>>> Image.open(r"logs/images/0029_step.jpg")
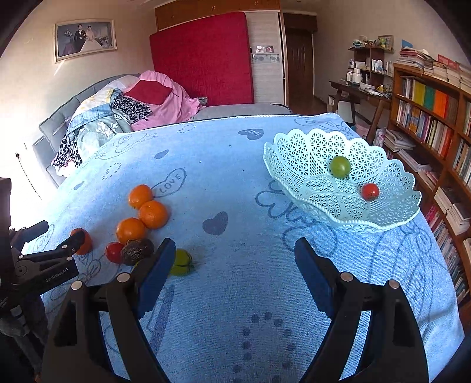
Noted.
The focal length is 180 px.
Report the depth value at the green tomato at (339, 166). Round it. About 9 in from the camera.
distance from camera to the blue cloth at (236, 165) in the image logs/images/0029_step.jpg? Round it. 12 in or so.
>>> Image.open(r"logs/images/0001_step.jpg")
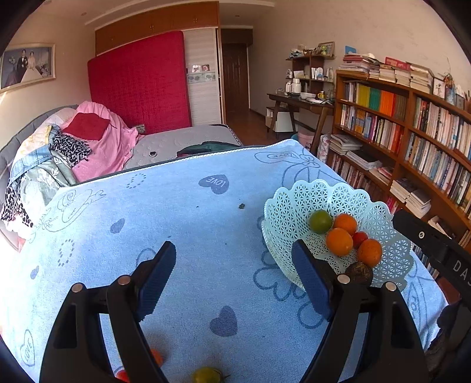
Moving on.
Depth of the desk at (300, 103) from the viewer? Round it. The depth is 63 in.
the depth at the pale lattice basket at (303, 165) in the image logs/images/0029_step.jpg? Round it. Depth: 10 in.
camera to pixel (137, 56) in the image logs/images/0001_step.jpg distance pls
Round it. Around 78 in.
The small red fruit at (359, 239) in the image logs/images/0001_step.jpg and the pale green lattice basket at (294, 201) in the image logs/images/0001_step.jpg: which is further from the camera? The pale green lattice basket.
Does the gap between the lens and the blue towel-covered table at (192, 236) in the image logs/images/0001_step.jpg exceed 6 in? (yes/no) yes
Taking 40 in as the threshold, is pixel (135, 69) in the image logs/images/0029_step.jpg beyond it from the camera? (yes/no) yes
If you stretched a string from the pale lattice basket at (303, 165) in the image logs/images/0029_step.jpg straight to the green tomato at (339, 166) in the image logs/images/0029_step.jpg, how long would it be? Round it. About 2 in apart.
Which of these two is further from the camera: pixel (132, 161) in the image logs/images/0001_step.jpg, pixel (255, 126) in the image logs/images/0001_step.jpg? Pixel (255, 126) in the image logs/images/0001_step.jpg is deeper.
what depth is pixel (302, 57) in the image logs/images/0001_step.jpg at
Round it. 66 in or so.
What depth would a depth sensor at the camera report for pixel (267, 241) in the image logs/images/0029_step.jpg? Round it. Estimated at 7 in.
